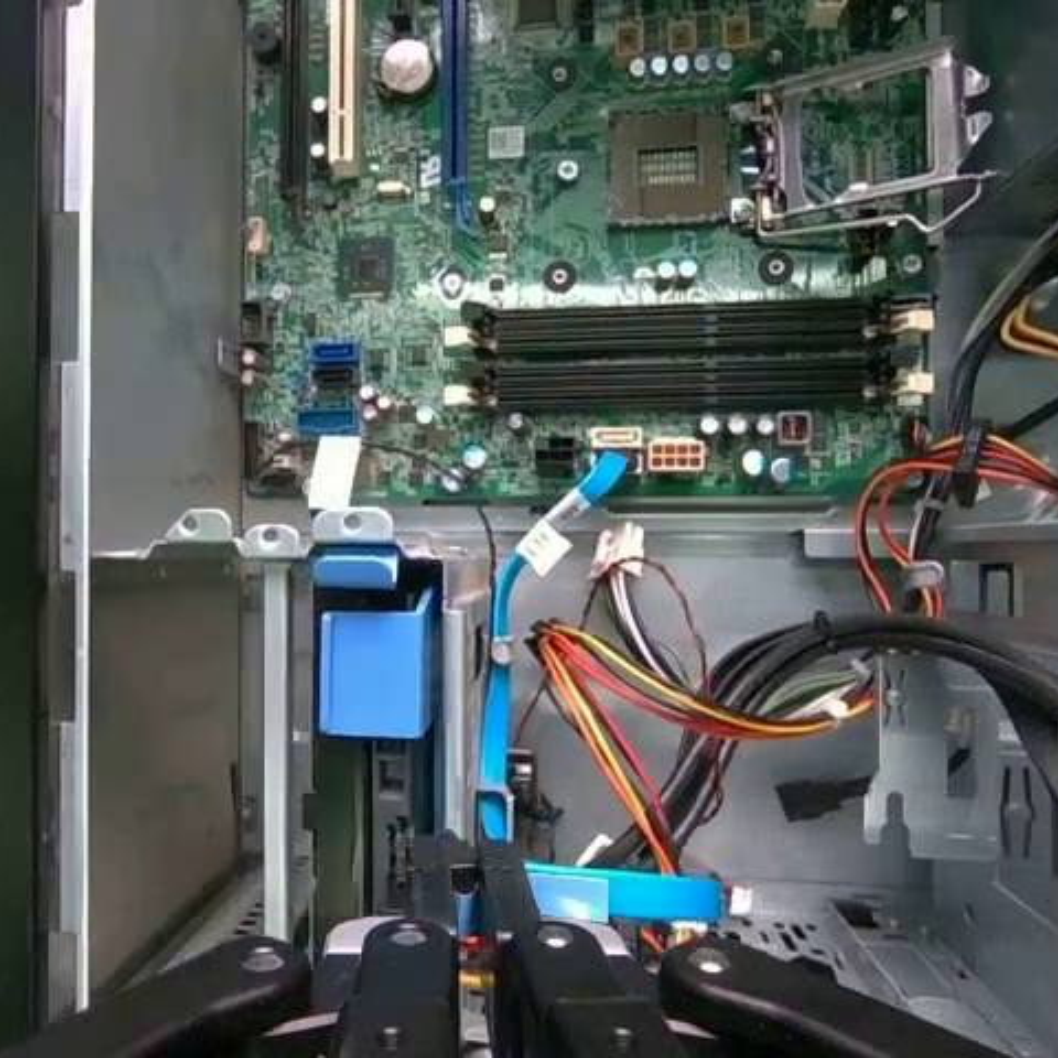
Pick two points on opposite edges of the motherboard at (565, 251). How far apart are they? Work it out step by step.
Real size ≈ 24.3 cm
Edge pixels: (245, 251), (926, 251)
Size in the image = 926 − 245 = 681 px
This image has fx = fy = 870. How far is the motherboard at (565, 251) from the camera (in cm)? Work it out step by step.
Distance = focal length × real size ÷ size in the image = 870 × 24.3 ÷ 681 = 31.0 cm
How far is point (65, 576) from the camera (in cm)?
18.4
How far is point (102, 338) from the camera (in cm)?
24.1
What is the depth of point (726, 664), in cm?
28.0
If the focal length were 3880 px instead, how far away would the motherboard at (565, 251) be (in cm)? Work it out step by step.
Distance = focal length × real size ÷ size in the image = 3880 × 24.3 ÷ 681 = 138.4 cm
